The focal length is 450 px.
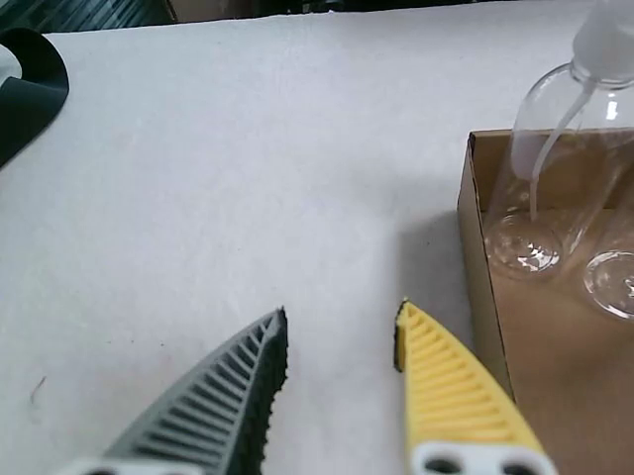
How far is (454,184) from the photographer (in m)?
0.280

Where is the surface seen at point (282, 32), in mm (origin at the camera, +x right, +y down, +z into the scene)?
(-32, -194, 420)

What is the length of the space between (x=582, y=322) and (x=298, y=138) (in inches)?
8.27

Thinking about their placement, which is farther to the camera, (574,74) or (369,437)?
(369,437)

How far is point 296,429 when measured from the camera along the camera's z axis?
0.644 ft

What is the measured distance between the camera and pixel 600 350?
19.9 centimetres

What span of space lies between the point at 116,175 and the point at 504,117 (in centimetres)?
27.7

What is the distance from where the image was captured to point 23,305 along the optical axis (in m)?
0.255

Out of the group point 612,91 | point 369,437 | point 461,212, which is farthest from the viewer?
point 461,212

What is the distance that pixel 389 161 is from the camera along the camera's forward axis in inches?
11.72

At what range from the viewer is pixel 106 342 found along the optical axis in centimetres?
23.4

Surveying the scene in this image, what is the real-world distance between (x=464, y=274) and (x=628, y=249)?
81 millimetres

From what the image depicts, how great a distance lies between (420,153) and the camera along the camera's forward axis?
0.983 feet

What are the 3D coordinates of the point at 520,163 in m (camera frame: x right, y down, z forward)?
(0.077, -0.029, 0.170)

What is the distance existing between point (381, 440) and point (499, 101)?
25.4 cm

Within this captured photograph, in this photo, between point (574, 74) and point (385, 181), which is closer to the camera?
point (574, 74)

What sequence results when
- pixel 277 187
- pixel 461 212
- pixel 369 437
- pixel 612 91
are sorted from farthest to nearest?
pixel 277 187
pixel 461 212
pixel 369 437
pixel 612 91

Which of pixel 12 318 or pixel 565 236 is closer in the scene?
pixel 565 236

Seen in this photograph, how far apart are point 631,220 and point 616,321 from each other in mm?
55

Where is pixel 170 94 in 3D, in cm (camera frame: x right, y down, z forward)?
(-12.2, -12.1, 37.3)

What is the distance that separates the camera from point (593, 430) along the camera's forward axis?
18.0 centimetres

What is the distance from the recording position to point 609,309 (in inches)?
8.26

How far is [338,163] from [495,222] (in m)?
0.121
